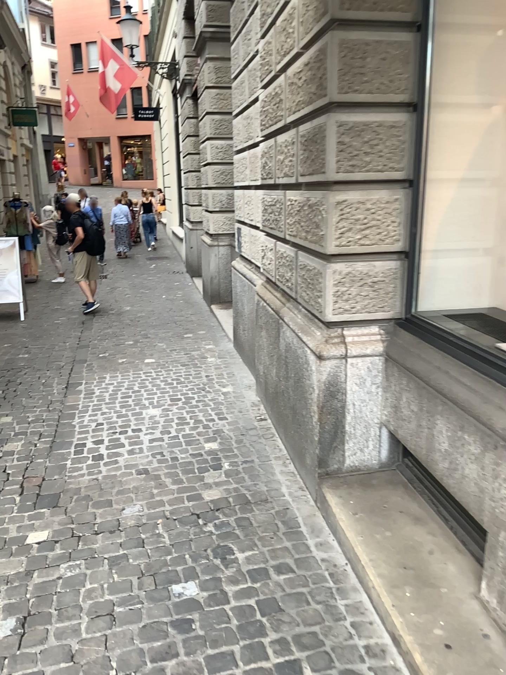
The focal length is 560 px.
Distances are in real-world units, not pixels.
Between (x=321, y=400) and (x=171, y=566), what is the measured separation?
40.7 inches

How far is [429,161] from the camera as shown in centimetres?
258

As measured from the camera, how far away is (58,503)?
2910mm

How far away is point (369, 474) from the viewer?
2.74 m

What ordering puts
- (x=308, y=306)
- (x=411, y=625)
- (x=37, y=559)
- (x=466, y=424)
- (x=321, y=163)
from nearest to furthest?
(x=411, y=625), (x=466, y=424), (x=37, y=559), (x=321, y=163), (x=308, y=306)

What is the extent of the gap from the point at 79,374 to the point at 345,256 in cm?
305

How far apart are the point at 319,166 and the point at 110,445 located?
7.04ft

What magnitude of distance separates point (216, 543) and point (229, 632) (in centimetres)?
55

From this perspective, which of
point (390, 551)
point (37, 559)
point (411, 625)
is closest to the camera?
point (411, 625)

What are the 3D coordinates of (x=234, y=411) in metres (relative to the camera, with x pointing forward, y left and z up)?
(4.05, 0.13, -0.59)

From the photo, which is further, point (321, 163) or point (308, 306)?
point (308, 306)

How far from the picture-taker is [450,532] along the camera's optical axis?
7.21ft

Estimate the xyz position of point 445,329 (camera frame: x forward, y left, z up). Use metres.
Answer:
(2.38, -0.82, 0.00)

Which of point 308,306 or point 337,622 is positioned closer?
point 337,622

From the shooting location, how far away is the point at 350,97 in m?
2.43

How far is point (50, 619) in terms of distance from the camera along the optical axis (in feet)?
6.68

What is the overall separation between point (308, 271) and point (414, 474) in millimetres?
1114

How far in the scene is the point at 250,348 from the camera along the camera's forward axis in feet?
14.8

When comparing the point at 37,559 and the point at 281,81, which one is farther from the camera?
the point at 281,81

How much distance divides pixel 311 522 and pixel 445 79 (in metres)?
2.11

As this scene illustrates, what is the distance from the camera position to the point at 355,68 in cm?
241

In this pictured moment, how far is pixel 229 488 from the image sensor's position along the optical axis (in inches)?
119

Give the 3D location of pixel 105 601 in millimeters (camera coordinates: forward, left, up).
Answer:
(2129, 557, -1031)
